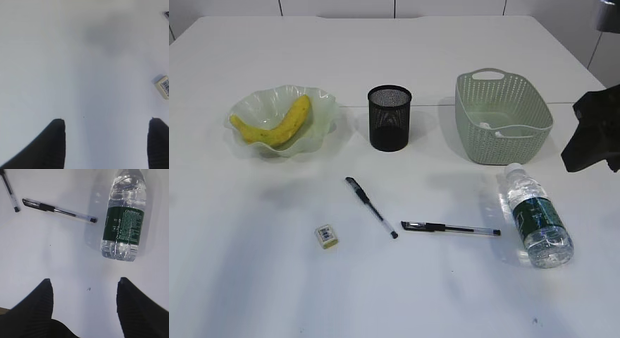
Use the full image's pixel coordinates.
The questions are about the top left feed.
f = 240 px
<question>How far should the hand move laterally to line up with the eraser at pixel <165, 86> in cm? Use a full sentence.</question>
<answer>The left/right gap between the gripper fingers and the eraser at pixel <165, 86> measures 9.4 cm right.</answer>
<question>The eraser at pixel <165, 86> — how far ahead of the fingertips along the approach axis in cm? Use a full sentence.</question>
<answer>Ignoring sideways offset, the eraser at pixel <165, 86> is ahead of the fingertips along the gripper's axis by 23.9 cm.</answer>
